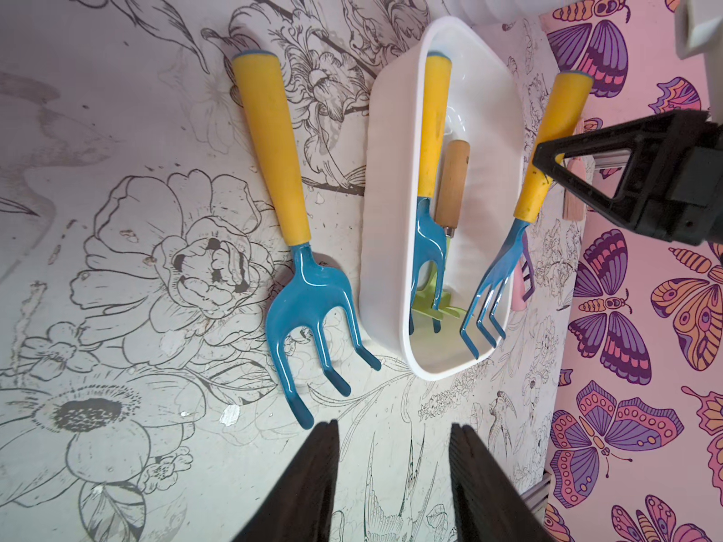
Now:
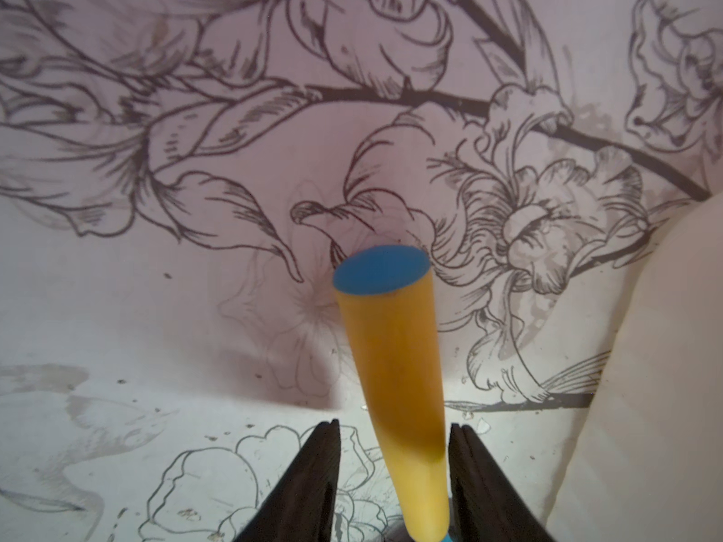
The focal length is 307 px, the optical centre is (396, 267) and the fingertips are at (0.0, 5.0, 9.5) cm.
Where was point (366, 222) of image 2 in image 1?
[241, 51]
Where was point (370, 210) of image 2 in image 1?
[242, 45]
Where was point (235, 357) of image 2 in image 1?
[167, 111]
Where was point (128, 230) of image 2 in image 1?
[104, 7]
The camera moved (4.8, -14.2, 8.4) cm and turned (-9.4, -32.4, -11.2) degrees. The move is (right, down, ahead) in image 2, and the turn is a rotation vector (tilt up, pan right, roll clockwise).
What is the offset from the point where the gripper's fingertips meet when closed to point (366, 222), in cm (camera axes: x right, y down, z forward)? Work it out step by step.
Match in image 1: (241, 51)
Lens distortion: small, but non-square pixels can throw off triangulation
Depth by eye ≈ 8.8 cm
Right of the camera = (x − centre x) × depth ÷ focal length = (366 − 396) × 8.8 ÷ 307 = -0.9 cm
Down from the camera = (y − centre y) × depth ÷ focal length = (222 − 267) × 8.8 ÷ 307 = -1.3 cm
Offset = (right, down, depth) − fingertips = (-0.9, -1.3, 8.8) − (0.0, 5.0, 9.5) = (-0.9, -6.3, -0.7) cm
Between the fingers? no
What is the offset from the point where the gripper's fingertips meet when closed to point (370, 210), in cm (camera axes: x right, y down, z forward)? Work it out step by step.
Match in image 1: (242, 45)
Lens distortion: small, but non-square pixels can throw off triangulation
Depth by eye ≈ 8.7 cm
Right of the camera = (x − centre x) × depth ÷ focal length = (370 − 396) × 8.7 ÷ 307 = -0.7 cm
Down from the camera = (y − centre y) × depth ÷ focal length = (210 − 267) × 8.7 ÷ 307 = -1.6 cm
Offset = (right, down, depth) − fingertips = (-0.7, -1.6, 8.7) − (0.0, 5.0, 9.5) = (-0.7, -6.6, -0.8) cm
Between the fingers? no
